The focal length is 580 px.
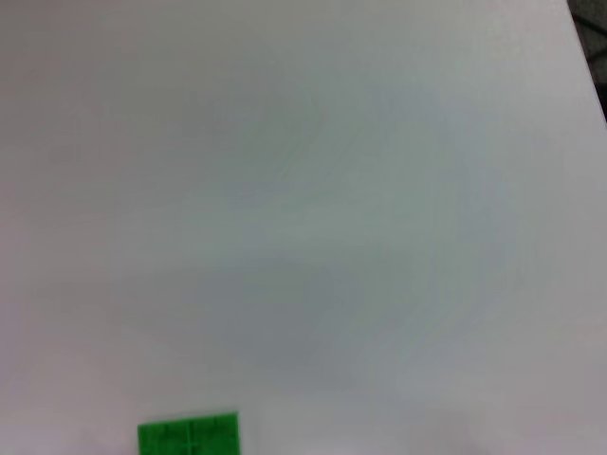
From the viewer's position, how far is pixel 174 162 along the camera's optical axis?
0.697ft

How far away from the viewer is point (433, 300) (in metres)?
0.207

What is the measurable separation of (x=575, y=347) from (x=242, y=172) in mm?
134

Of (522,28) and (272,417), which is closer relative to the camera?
(272,417)

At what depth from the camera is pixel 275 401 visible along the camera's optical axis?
199mm

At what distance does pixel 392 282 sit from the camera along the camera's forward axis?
0.208 metres

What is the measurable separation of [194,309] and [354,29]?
0.122m

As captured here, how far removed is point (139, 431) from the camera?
0.194m

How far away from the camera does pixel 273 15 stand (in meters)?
0.224

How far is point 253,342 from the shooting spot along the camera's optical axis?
0.202 meters

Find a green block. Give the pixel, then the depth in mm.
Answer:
(191, 437), 193 mm

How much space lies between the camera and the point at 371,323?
20.5cm

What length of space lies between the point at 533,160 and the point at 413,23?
0.070 metres

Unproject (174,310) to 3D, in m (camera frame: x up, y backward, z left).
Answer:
(-0.028, -0.203, 0.043)

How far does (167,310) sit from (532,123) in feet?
0.497

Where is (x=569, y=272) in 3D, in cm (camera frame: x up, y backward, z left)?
(-1.5, -21.0, -9.8)
